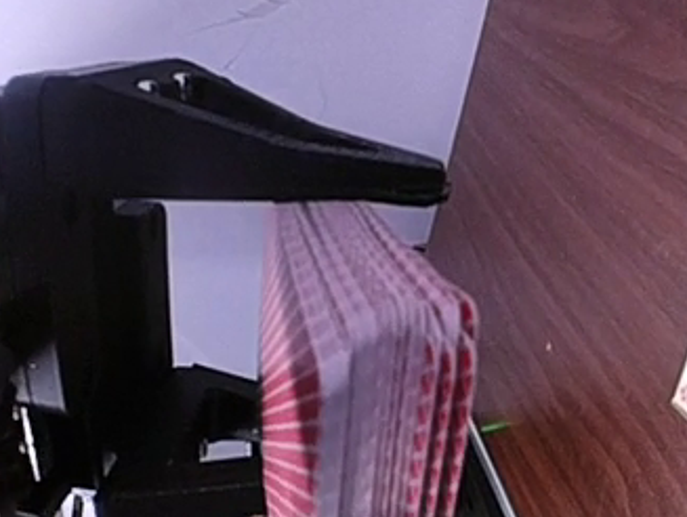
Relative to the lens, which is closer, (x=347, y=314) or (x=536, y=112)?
(x=347, y=314)

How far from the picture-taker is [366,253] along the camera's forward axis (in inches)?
4.12

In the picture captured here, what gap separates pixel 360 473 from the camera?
83mm

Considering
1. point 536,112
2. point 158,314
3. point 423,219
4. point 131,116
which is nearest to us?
point 131,116

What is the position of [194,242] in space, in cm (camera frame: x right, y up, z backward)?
(-12.5, 1.3, -59.2)

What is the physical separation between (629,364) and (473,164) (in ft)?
0.73

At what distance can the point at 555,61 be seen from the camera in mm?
384

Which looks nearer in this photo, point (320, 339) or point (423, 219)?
point (320, 339)

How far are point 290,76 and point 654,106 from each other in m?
0.32

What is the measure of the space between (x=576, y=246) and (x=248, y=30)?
30.2 centimetres

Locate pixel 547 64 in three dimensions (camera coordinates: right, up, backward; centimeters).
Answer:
(11.8, 11.3, -39.3)

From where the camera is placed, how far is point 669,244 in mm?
280

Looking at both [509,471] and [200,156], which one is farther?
[509,471]

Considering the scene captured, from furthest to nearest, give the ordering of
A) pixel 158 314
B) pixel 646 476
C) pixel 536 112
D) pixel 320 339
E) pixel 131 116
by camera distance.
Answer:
pixel 536 112
pixel 646 476
pixel 158 314
pixel 131 116
pixel 320 339

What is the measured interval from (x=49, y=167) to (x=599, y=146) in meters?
0.28

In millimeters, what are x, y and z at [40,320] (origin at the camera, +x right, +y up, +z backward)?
(-61, -13, -135)

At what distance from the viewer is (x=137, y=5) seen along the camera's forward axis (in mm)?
497

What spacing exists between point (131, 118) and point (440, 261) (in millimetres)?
433

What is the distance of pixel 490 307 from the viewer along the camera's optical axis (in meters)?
0.45

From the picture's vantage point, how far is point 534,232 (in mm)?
402

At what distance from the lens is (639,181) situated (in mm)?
303

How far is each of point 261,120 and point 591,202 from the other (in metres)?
0.24

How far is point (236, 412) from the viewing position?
0.587 ft
